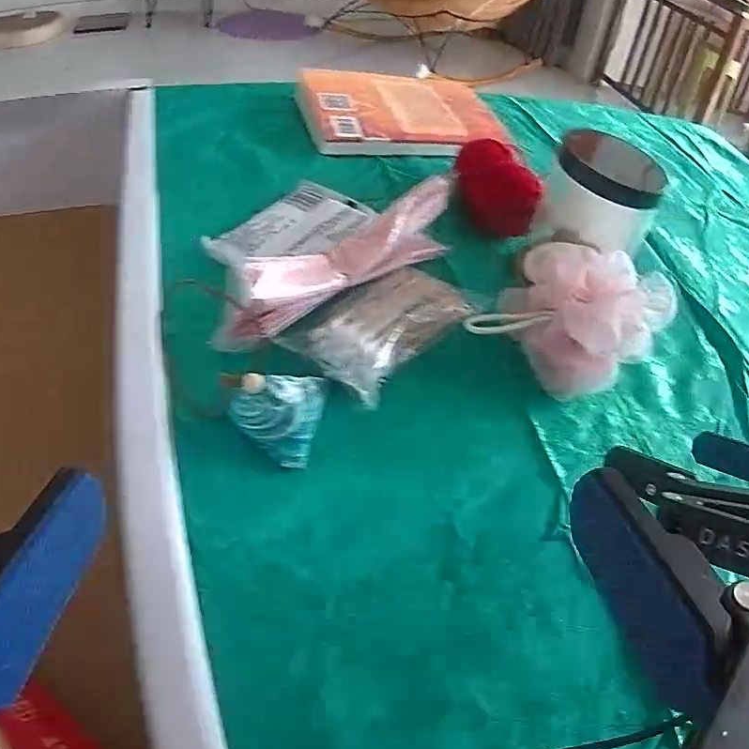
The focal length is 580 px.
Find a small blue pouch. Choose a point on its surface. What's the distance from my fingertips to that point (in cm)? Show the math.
Where the fingertips would meet: pixel (333, 459), depth ~ 13.1 cm
Small blue pouch: pixel (280, 420), depth ~ 27.2 cm
Ahead = object depth - fingertip depth = 27.2 - 13.1 = 14.1 cm
Right of the fingertips ~ -2.6 cm
Down from the fingertips ~ 1.9 cm
Total distance = sqrt(ahead**2 + right**2 + down**2) = sqrt(14.1**2 + (-2.6)**2 + 1.9**2) = 14.5 cm
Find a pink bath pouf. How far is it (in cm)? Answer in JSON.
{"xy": [585, 317], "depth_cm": 31.2}
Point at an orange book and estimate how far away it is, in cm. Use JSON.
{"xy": [397, 111], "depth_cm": 56.0}
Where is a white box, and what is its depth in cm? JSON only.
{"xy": [139, 322], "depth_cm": 22.1}
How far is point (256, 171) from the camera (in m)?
0.49
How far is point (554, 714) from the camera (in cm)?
20.0
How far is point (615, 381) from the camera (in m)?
0.36
